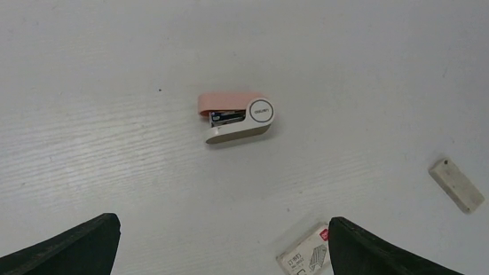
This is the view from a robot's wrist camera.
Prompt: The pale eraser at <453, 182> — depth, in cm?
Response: Looks like 32.5 centimeters.

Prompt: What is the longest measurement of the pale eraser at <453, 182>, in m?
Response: I'd put the pale eraser at <453, 182> at 0.058 meters.

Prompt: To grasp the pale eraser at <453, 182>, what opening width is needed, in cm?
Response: About 2.4 centimeters, judging by the image.

